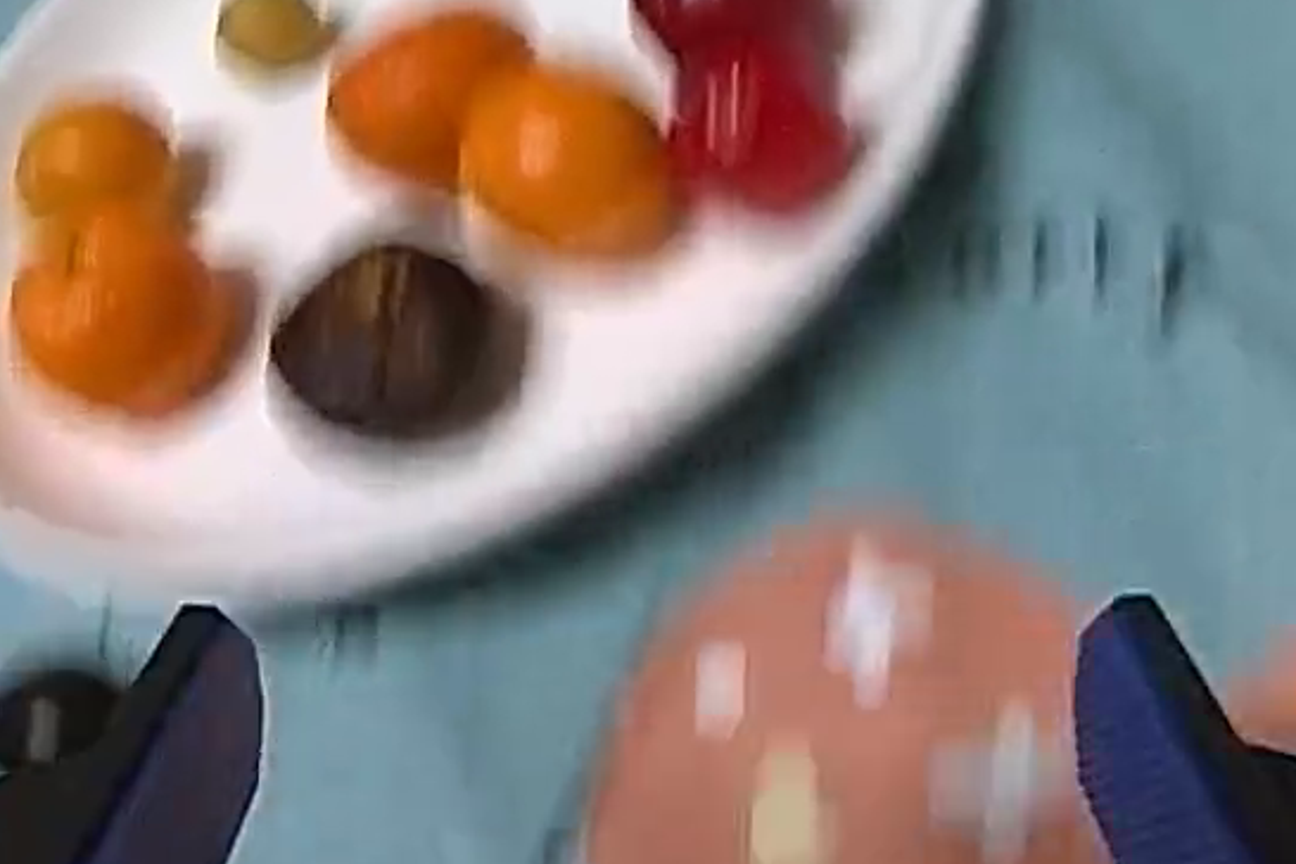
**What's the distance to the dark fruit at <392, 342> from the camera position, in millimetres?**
I'd estimate 244 mm.

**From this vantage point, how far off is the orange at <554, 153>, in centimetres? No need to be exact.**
Maybe 25 cm.

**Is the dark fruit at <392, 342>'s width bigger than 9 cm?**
Nope.

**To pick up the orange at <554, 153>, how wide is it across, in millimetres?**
I'd estimate 42 mm.

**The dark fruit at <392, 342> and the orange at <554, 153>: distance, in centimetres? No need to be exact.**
Just about 4 cm.

